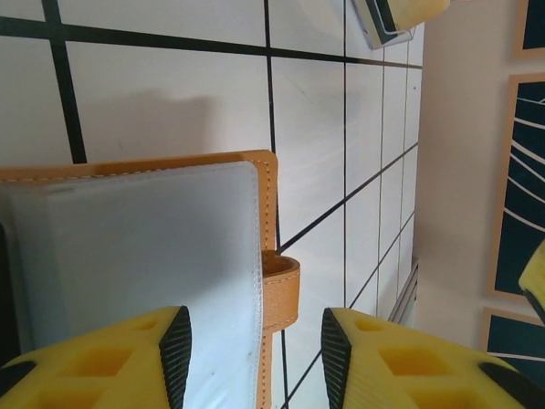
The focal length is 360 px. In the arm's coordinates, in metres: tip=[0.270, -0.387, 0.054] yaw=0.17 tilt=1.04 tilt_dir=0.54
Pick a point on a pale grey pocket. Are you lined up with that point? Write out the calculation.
Pale grey pocket: pixel (144, 246)
Where the gripper would land if it went straight down: (213, 310)
Error right in the image ≈ -0.017 m
Error up in the image ≈ 0.022 m
Image right, in the arm's axes = (cos(yaw), sin(yaw)) = (cos(0.17), sin(0.17)) = (0.986, 0.169)
Image up, in the arm's axes = (-sin(yaw), cos(yaw)) = (-0.169, 0.986)
Move = error right * image right + error up * image up = -0.017 * (0.986, 0.169) + 0.022 * (-0.169, 0.986) = (-0.020, 0.019) m
Goal = tip + move = (0.270, -0.387) + (-0.020, 0.019) = (0.250, -0.368) m
Length of the move = sqrt((-0.020)^2 + 0.019^2) = 0.028 m
Lined up (within 0.02 m)? 0.028 >= 0.02, so no
